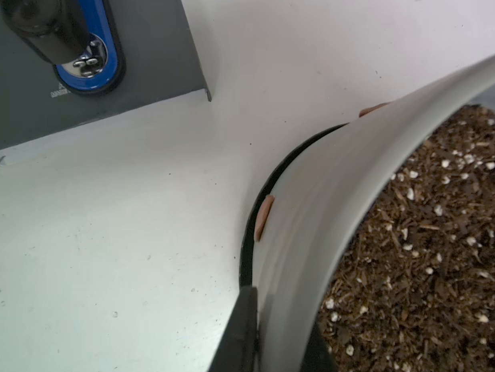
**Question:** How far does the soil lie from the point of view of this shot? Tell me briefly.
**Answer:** About 13 cm.

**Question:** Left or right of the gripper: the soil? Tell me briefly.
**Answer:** Should be right.

